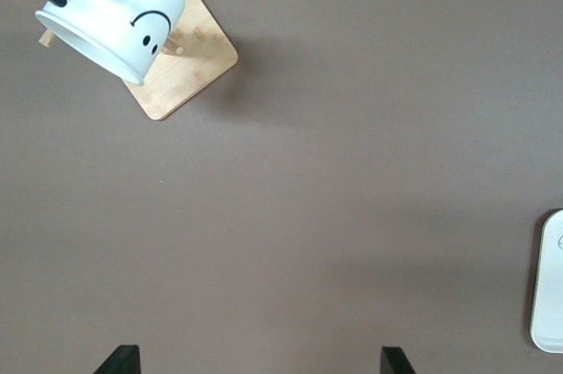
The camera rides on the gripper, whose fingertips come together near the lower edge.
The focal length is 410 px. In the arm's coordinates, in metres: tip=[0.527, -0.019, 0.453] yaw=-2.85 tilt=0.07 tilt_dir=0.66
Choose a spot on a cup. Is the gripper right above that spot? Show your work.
Cup: pixel (120, 28)
Where the gripper would land: (300, 220)
Error right in the picture ≈ -0.126 m
Error up in the picture ≈ 0.190 m
Picture right, in the arm's axes = (cos(yaw), sin(yaw)) = (cos(-2.85), sin(-2.85)) = (-0.958, -0.287)
Picture up, in the arm's axes = (-sin(yaw), cos(yaw)) = (0.287, -0.958)
Move = error right * picture right + error up * picture up = -0.126 * (-0.958, -0.287) + 0.190 * (0.287, -0.958) = (0.175, -0.146) m
Goal = tip + move = (0.527, -0.019) + (0.175, -0.146) = (0.702, -0.165) m
Length of the move = sqrt(0.175^2 + (-0.146)^2) = 0.228 m
Lined up (within 0.02 m)? 0.228 >= 0.02, so no
